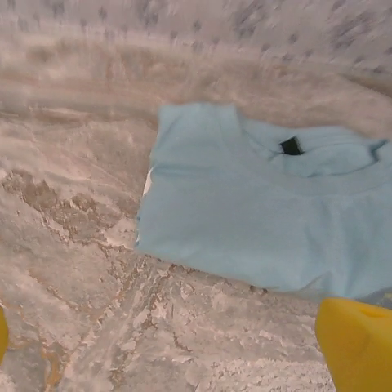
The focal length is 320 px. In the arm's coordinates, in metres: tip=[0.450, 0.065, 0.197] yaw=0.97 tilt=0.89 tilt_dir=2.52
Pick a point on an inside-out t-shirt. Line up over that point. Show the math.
Inside-out t-shirt: at (280, 211)
Where the gripper would land: (155, 338)
Error right in the image ≈ 0.105 m
Error up in the image ≈ 0.095 m
Image right, in the arm's axes = (cos(yaw), sin(yaw)) = (cos(0.97), sin(0.97)) = (0.565, 0.825)
Image up, in the arm's axes = (-sin(yaw), cos(yaw)) = (-0.825, 0.565)
Move = error right × image right + error up × image up = 0.105 × (0.565, 0.825) + 0.095 × (-0.825, 0.565) = (-0.019, 0.140) m
Goal = tip + move = (0.450, 0.065) + (-0.019, 0.140) = (0.431, 0.205) m
Distance to move = √((-0.019)² + 0.140²) = 0.141 m
Already lined up (within 0.02 m)? 0.141 ≥ 0.02, so no
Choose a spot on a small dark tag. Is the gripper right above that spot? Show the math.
Small dark tag: at (292, 147)
Where the gripper would land: (155, 338)
Error right in the image ≈ 0.125 m
Error up in the image ≈ 0.154 m
Image right, in the arm's axes = (cos(yaw), sin(yaw)) = (cos(0.97), sin(0.97)) = (0.565, 0.825)
Image up, in the arm's axes = (-sin(yaw), cos(yaw)) = (-0.825, 0.565)
Move = error right × image right + error up × image up = 0.125 × (0.565, 0.825) + 0.154 × (-0.825, 0.565) = (-0.056, 0.190) m
Goal = tip + move = (0.450, 0.065) + (-0.056, 0.190) = (0.394, 0.255) m
Distance to move = √((-0.056)² + 0.190²) = 0.198 m
Lined up (within 0.02 m)? 0.198 ≥ 0.02, so no
